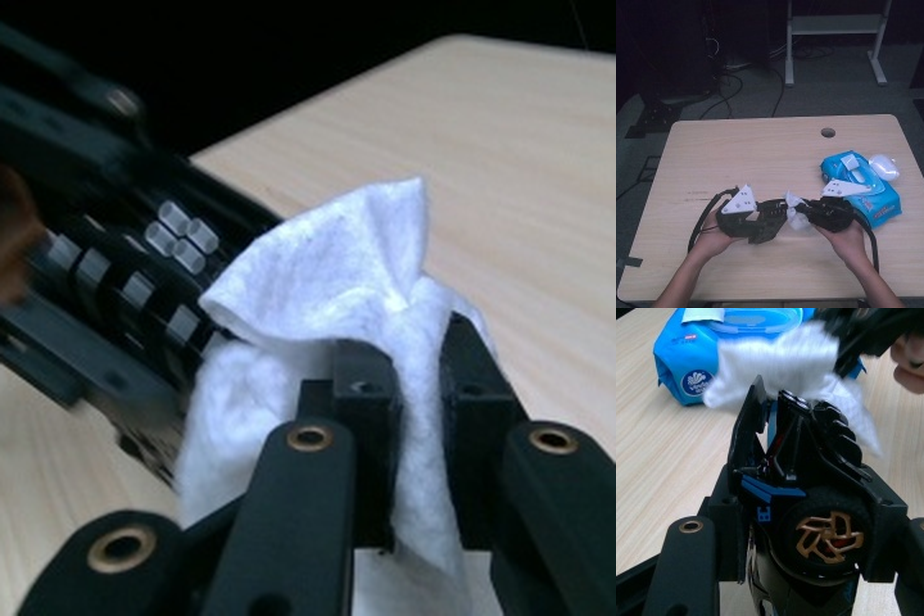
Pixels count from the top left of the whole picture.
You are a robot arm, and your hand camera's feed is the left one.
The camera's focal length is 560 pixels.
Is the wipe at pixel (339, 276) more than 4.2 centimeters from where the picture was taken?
yes
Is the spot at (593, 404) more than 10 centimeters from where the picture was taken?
yes
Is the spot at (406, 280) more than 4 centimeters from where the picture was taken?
yes
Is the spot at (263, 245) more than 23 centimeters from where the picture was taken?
no
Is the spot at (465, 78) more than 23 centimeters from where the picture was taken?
yes
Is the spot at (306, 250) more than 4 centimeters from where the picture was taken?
yes
